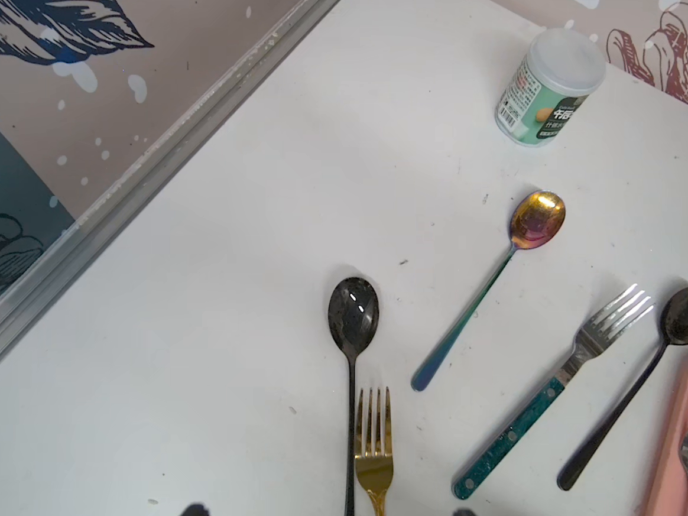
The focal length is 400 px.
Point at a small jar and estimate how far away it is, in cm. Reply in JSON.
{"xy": [559, 75], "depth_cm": 33.9}
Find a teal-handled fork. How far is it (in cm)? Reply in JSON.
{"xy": [626, 310], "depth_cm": 34.2}
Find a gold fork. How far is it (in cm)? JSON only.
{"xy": [373, 440], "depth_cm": 28.1}
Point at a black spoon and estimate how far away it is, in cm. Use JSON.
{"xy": [354, 304], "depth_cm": 29.5}
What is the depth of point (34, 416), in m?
0.266
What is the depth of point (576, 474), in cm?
28.7
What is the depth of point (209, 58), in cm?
42.0
